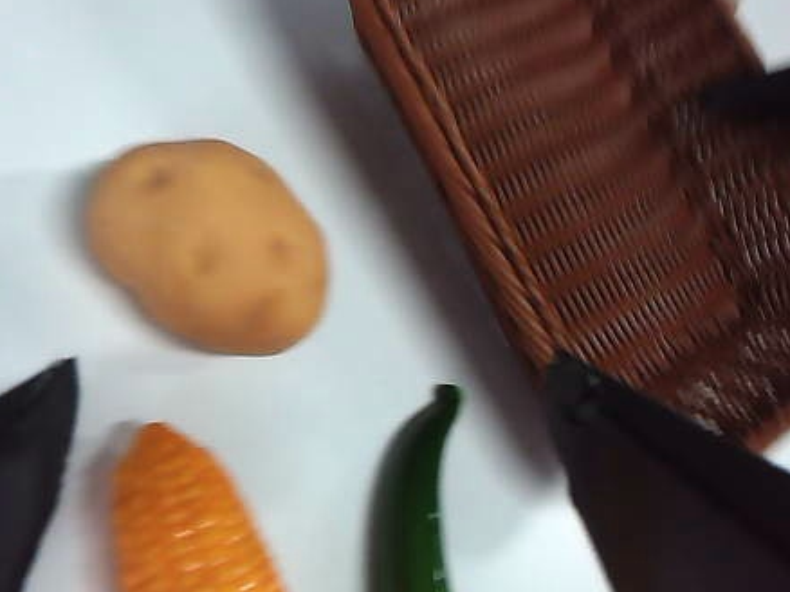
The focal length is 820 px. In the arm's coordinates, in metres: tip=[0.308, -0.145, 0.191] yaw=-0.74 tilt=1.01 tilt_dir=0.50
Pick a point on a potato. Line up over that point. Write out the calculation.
Potato: pixel (208, 246)
Going straight down, the gripper lands at: (66, 564)
Offset right in the picture ≈ 0.016 m
Offset up in the picture ≈ 0.086 m
Picture right, in the arm's axes = (cos(yaw), sin(yaw)) = (cos(-0.74), sin(-0.74)) = (0.738, -0.674)
Picture up, in the arm's axes = (-sin(yaw), cos(yaw)) = (0.674, 0.738)
Move = offset right × picture right + offset up × picture up = 0.016 × (0.738, -0.674) + 0.086 × (0.674, 0.738) = (0.070, 0.053) m
Goal = tip + move = (0.308, -0.145) + (0.070, 0.053) = (0.378, -0.092) m
Length of the move = √(0.070² + 0.053²) = 0.088 m
Lined up before the move (within 0.02 m)? 0.088 ≥ 0.02, so no
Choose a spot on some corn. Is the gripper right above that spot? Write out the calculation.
Corn: pixel (197, 551)
Going straight down, the gripper lands at: (66, 564)
Offset right in the picture ≈ 0.023 m
Offset up in the picture ≈ -0.003 m
Picture right, in the arm's axes = (cos(yaw), sin(yaw)) = (cos(-0.74), sin(-0.74)) = (0.738, -0.674)
Picture up, in the arm's axes = (-sin(yaw), cos(yaw)) = (0.674, 0.738)
Move = offset right × picture right + offset up × picture up = 0.023 × (0.738, -0.674) + (-0.003) × (0.674, 0.738) = (0.015, -0.018) m
Goal = tip + move = (0.308, -0.145) + (0.015, -0.018) = (0.323, -0.163) m
Length of the move = √(0.015² + (-0.018)²) = 0.023 m
Lined up (within 0.02 m)? 0.023 ≥ 0.02, so no
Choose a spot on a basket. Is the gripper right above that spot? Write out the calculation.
Basket: pixel (608, 129)
Going straight down, the gripper lands at: (66, 564)
Offset right in the picture ≈ 0.226 m
Offset up in the picture ≈ 0.215 m
Picture right, in the arm's axes = (cos(yaw), sin(yaw)) = (cos(-0.74), sin(-0.74)) = (0.738, -0.674)
Picture up, in the arm's axes = (-sin(yaw), cos(yaw)) = (0.674, 0.738)
Move = offset right × picture right + offset up × picture up = 0.226 × (0.738, -0.674) + 0.215 × (0.674, 0.738) = (0.312, 0.006) m
Goal = tip + move = (0.308, -0.145) + (0.312, 0.006) = (0.620, -0.139) m
Length of the move = √(0.312² + 0.006²) = 0.312 m
Lined up (within 0.02 m)? 0.312 ≥ 0.02, so no
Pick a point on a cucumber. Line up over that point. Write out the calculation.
Cucumber: pixel (413, 544)
Going straight down, the gripper lands at: (66, 564)
Offset right in the picture ≈ 0.109 m
Offset up in the picture ≈ 0.009 m
Picture right, in the arm's axes = (cos(yaw), sin(yaw)) = (cos(-0.74), sin(-0.74)) = (0.738, -0.674)
Picture up, in the arm's axes = (-sin(yaw), cos(yaw)) = (0.674, 0.738)
Move = offset right × picture right + offset up × picture up = 0.109 × (0.738, -0.674) + 0.009 × (0.674, 0.738) = (0.087, -0.067) m
Goal = tip + move = (0.308, -0.145) + (0.087, -0.067) = (0.395, -0.212) m
Length of the move = √(0.087² + (-0.067)²) = 0.110 m
Lined up before the move (within 0.02 m)? 0.110 ≥ 0.02, so no
